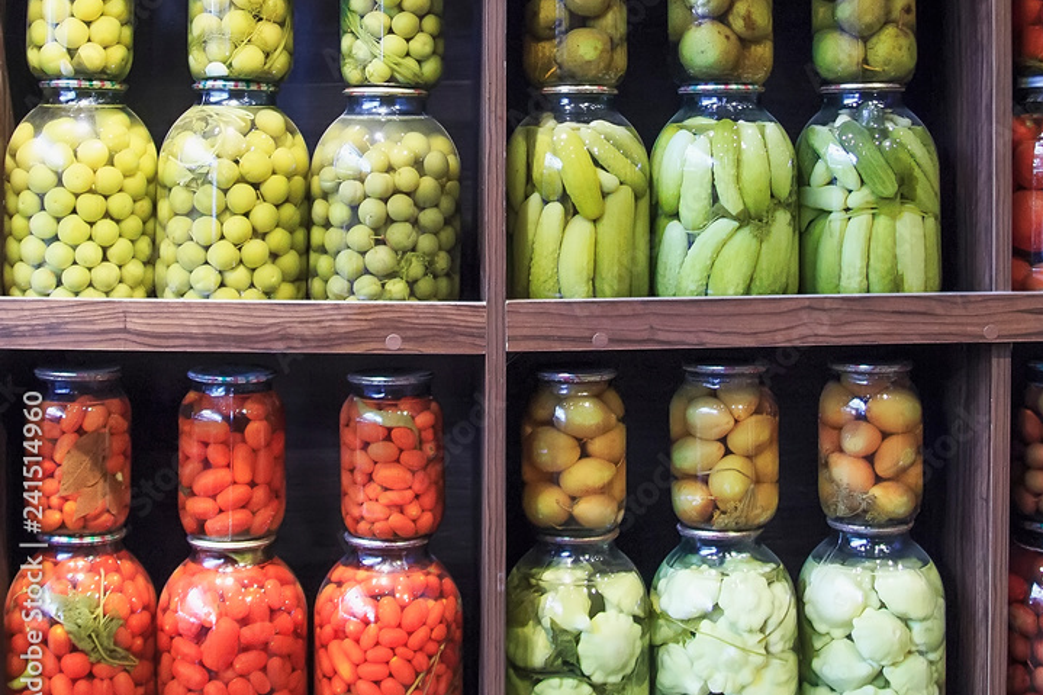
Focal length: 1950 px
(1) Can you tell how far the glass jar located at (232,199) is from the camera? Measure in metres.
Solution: About 2.1m
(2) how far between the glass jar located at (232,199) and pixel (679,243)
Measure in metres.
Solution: About 0.5m
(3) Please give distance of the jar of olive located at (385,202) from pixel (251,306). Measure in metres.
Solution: About 0.2m
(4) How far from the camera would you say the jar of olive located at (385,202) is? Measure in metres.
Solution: About 2.1m
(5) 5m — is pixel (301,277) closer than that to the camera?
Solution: Yes
